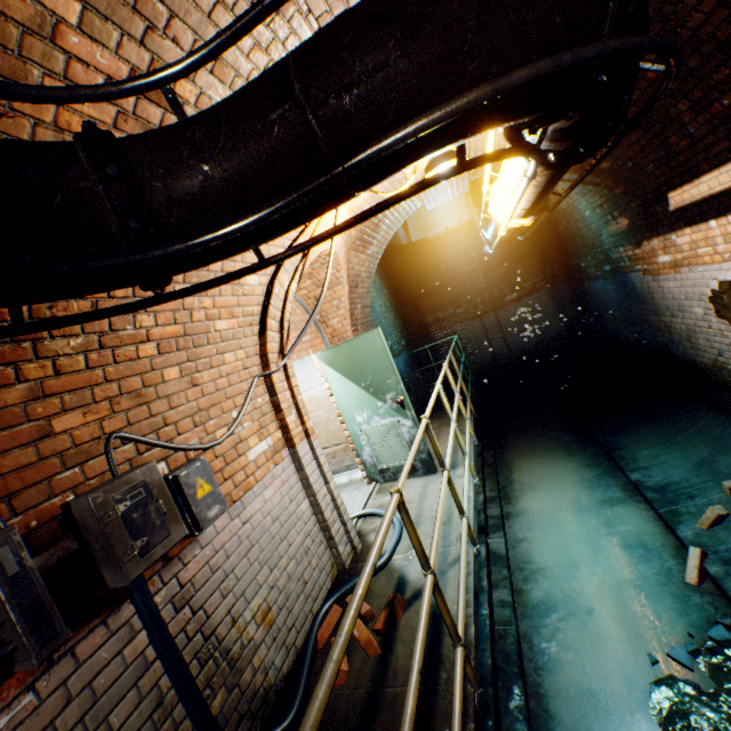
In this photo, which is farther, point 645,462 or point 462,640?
point 645,462

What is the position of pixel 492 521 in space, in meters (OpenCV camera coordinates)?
(1.71, 2.09, 4.90)

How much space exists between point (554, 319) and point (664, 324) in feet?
16.1

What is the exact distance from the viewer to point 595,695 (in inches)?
106

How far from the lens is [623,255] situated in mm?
6031

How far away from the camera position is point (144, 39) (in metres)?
1.60

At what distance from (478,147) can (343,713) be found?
592 cm

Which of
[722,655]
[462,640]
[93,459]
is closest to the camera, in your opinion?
[93,459]

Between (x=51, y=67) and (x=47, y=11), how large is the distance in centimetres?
17

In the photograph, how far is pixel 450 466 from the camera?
498 centimetres

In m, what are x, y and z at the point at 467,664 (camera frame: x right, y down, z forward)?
(0.58, 1.69, 2.07)

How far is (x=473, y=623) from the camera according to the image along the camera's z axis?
8.18 feet

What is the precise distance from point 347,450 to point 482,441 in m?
3.24

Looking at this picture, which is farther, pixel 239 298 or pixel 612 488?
pixel 612 488

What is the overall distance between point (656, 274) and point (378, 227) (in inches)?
162

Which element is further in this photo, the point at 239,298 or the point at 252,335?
the point at 252,335

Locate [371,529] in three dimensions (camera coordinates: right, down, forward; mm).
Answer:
(72, 1887, 4207)

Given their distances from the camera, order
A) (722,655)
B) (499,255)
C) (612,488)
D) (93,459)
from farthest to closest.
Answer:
(499,255) > (612,488) > (722,655) > (93,459)

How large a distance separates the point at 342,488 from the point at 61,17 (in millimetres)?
5511

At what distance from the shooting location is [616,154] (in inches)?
167

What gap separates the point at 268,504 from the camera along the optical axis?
3.10 metres

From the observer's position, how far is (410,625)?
2684mm

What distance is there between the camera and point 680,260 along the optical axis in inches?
179
